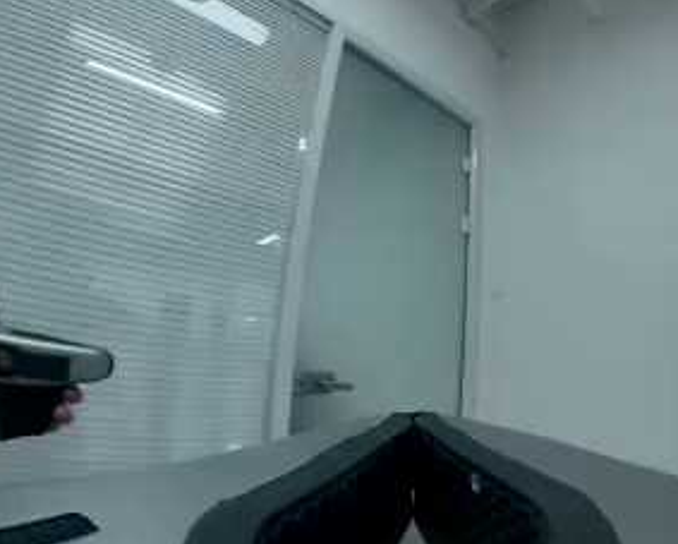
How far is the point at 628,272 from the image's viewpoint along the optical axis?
125.0cm

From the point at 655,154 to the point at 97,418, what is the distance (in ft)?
7.385

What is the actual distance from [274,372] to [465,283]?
3.533 ft

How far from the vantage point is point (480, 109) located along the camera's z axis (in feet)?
6.193

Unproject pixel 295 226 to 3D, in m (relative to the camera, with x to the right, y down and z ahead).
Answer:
(-0.141, -0.146, 1.172)

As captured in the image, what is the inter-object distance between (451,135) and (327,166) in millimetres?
860

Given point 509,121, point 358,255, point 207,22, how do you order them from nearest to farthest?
1. point 207,22
2. point 358,255
3. point 509,121

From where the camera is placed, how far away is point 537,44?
1.836 metres

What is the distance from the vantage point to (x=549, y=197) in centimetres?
163.5

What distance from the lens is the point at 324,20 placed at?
4.145 feet

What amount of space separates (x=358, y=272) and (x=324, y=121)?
58.1 centimetres

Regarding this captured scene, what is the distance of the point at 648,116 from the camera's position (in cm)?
123.7

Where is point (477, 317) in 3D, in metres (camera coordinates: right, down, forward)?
(0.692, 0.239, 1.726)

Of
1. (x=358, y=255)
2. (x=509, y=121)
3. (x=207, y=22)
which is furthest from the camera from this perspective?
(x=509, y=121)

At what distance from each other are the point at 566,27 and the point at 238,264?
232.9 centimetres

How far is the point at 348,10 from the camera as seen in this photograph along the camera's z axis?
1372 mm

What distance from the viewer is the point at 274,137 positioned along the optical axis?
3.769 ft

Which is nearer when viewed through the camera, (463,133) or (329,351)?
(329,351)

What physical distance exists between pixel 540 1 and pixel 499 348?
236.4 cm

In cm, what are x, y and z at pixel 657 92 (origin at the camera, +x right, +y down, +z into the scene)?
(150.9, -85.1, 119.6)

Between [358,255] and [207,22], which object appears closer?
[207,22]

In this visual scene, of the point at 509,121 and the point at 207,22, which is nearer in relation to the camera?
the point at 207,22

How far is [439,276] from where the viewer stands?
1.646 m
